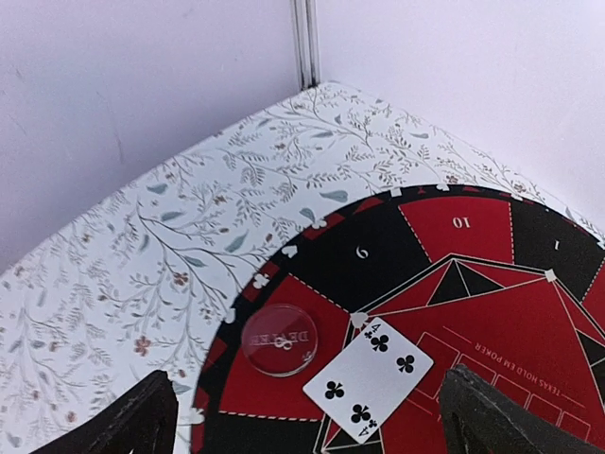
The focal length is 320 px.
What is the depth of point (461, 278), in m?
0.267
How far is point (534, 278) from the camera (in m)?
0.256
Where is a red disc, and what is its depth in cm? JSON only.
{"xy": [280, 333], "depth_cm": 24.5}
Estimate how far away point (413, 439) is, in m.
0.187
